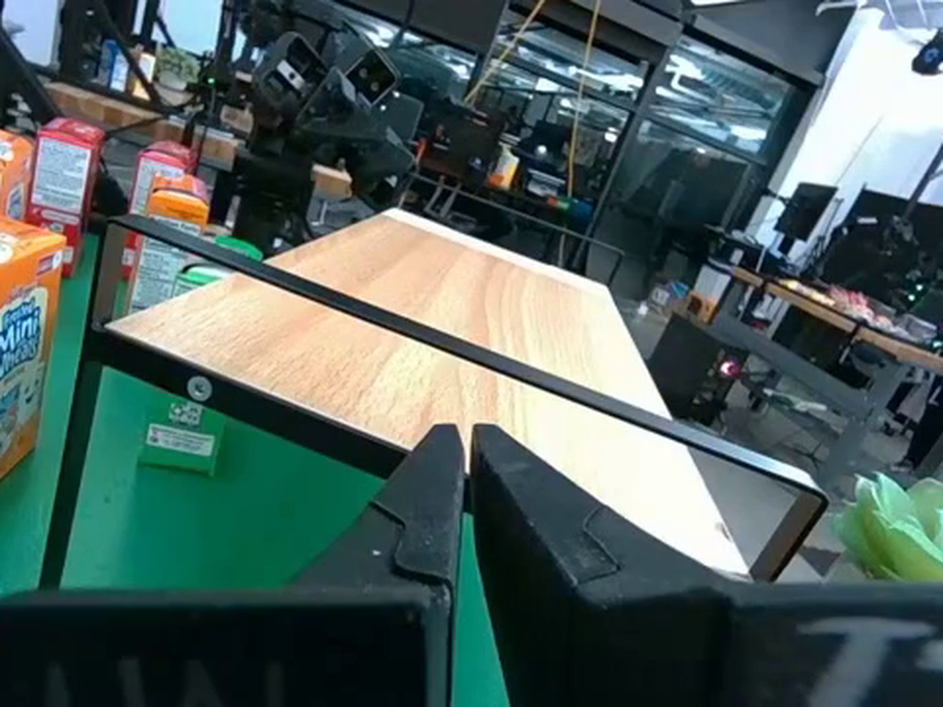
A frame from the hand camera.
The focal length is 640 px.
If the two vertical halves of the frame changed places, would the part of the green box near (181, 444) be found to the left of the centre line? No.
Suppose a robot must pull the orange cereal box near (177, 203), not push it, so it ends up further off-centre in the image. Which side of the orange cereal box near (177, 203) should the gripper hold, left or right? Left.
